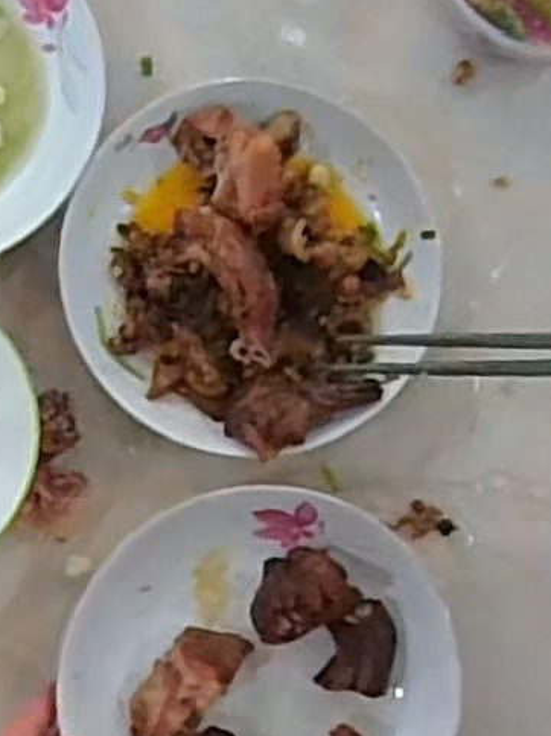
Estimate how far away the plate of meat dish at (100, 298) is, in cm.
48.6
